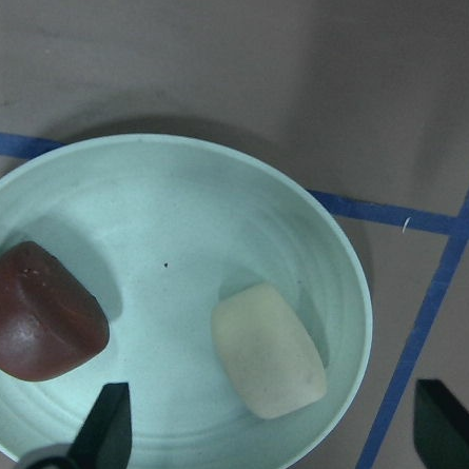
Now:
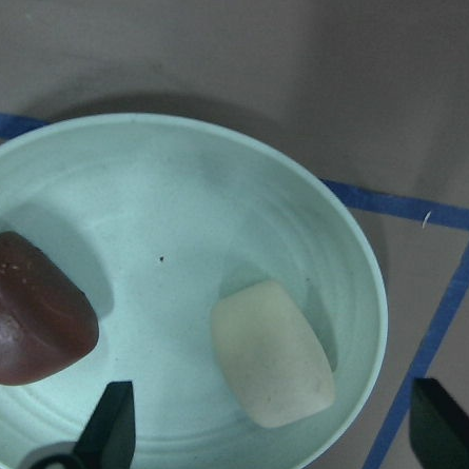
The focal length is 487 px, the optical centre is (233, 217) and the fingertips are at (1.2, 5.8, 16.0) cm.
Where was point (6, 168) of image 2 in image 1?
[27, 184]
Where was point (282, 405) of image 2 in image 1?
[278, 395]
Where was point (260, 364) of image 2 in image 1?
[256, 358]
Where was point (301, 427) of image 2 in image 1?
[297, 419]
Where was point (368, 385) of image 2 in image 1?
[357, 378]
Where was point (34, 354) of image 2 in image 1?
[52, 351]
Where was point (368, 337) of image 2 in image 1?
[356, 335]
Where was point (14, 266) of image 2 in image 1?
[34, 271]
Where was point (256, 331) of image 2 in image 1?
[252, 329]
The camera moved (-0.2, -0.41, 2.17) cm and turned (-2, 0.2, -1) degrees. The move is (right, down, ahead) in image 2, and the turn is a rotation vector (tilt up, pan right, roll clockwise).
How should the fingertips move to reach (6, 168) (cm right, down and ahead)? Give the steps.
In image 1: (27, 184)
Lens distortion: small
Without the rotation = (27, 184) rotated by (2, -0.2, 1) degrees = (25, 163)
Parallax in x = 25 − 6 = 19 px
Pixels from centre = 25 − 233 = -208 px
Depth = (focal length × move right − pixels from centre × move ahead) / parallax = (487 × (-0.2) − (-208) × 2.17) / 19 = (-97.4 − (-451.36)) / 19 = 353.96 / 19 = 18.6 cm
Right of the camera = (x − centre x) × depth / focal length = (6 − 233) × 18.6 / 487 = -8.7 cm
Down from the camera = (y − centre y) × depth / focal length = (168 − 217) × 18.6 / 487 = -1.9 cm
From the fingertips = (right, down, depth) − fingertips = (-8.7, -1.9, 18.6) − (1.2, 5.8, 16.0) = (-9.9, -7.7, 2.6) cm
Between the fingers? no
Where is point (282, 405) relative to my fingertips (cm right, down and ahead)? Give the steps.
In image 1: (278, 395)
Lens distortion: small
Without the rotation = (278, 395) rotated by (2, -0.2, 1) degrees = (273, 377)
Parallax in y = 377 − 405 = -28 px
Pixels from centre = 377 − 217 = 160 px
Depth = (focal length × move down − pixels from centre × move ahead) / parallax = (487 × (-0.41) − 160 × 2.17) / (-28) = (-199.67 − 347.2) / (-28) = -546.87 / (-28) = 19.5 cm
Right of the camera = (x − centre x) × depth / focal length = (282 − 233) × 19.5 / 487 = 2.0 cm
Down from the camera = (y − centre y) × depth / focal length = (405 − 217) × 19.5 / 487 = 7.5 cm
From the fingertips = (right, down, depth) − fingertips = (2.0, 7.5, 19.5) − (1.2, 5.8, 16.0) = (0.8, 1.7, 3.5) cm
Between the fingers? no
